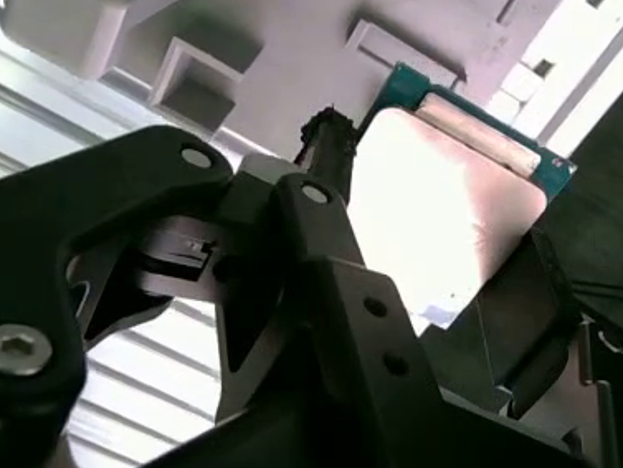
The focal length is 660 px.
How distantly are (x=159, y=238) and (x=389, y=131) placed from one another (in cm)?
5.4

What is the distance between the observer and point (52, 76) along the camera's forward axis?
35.6 centimetres

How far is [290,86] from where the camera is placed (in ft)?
1.09

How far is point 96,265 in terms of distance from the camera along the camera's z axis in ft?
0.31

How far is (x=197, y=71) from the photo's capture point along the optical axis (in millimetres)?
332

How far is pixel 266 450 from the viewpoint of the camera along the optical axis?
0.07 meters

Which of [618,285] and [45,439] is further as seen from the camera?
[618,285]

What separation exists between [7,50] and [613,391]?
13.60 inches

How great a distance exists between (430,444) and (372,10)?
267 mm

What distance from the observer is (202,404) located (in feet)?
1.53

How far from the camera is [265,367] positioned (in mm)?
95

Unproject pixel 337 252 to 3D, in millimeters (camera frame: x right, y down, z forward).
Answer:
(4, 3, 101)

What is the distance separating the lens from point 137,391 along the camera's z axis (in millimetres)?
466

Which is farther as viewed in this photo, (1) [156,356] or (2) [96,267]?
(1) [156,356]

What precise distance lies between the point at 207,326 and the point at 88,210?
346 millimetres

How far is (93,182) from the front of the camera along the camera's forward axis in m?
0.10

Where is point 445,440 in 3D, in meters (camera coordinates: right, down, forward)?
(0.015, 0.023, 0.072)

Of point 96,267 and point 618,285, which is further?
point 618,285

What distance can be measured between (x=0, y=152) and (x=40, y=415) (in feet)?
1.17

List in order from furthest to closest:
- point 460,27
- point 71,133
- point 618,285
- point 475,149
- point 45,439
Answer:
point 618,285, point 71,133, point 460,27, point 475,149, point 45,439

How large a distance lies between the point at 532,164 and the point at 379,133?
3.5cm

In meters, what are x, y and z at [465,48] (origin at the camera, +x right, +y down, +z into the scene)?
(0.073, -0.087, 0.303)

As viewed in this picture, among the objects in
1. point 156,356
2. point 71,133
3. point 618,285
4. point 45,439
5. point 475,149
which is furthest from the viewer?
point 618,285
